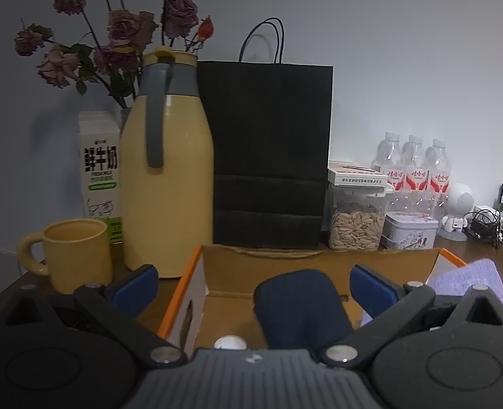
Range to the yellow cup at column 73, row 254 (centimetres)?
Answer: 31.3 centimeters.
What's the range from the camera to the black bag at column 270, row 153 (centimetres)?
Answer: 50.4 centimeters.
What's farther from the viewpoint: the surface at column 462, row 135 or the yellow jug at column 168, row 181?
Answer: The surface at column 462, row 135.
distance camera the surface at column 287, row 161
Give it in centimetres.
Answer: 50.4 centimeters.
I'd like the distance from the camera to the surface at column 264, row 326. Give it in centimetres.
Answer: 21.1 centimeters.
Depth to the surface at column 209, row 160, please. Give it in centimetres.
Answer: 41.0 centimeters.
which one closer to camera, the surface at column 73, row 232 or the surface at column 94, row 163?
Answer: The surface at column 73, row 232.
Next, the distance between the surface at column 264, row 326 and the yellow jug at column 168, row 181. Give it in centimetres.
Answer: 22.7 centimeters.
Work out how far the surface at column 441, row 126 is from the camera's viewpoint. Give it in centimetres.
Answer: 59.0 centimeters.
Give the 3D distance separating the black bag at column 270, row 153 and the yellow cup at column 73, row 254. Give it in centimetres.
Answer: 34.5 centimeters.
